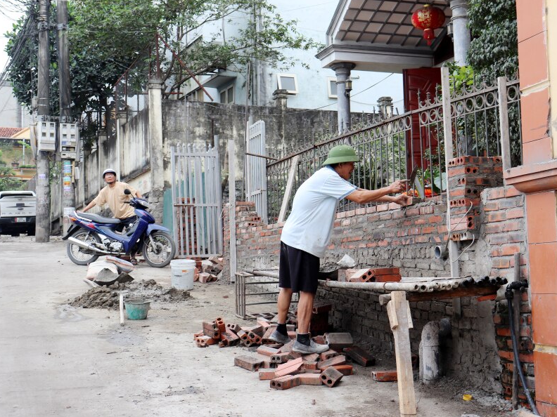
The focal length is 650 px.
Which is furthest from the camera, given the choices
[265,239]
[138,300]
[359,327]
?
[265,239]

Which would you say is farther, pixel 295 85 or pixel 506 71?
pixel 295 85

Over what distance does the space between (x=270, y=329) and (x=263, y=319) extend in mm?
584

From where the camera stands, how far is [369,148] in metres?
6.57

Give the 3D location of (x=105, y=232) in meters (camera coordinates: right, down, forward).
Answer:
(-3.02, 0.43, 11.51)

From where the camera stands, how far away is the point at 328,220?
5.51 m

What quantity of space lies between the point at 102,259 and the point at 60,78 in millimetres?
9646

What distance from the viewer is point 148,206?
455 inches

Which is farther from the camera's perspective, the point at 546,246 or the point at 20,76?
the point at 20,76

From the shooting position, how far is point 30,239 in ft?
62.6

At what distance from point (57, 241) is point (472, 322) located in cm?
1482

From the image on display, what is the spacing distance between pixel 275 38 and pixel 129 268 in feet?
36.0

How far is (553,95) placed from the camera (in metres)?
3.91

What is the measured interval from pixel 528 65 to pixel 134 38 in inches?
617

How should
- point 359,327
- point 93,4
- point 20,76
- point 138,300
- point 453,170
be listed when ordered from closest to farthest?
point 453,170 → point 359,327 → point 138,300 → point 93,4 → point 20,76

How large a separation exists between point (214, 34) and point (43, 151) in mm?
6204

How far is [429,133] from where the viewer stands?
5.43m

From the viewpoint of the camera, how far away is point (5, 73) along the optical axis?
68.1 ft

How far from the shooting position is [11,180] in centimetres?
3441

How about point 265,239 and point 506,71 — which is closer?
point 506,71

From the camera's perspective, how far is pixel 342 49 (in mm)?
11398

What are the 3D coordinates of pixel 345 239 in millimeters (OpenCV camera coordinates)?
(708, 330, 6813)

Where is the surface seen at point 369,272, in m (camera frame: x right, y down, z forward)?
(0.67, 0.47, 4.75)
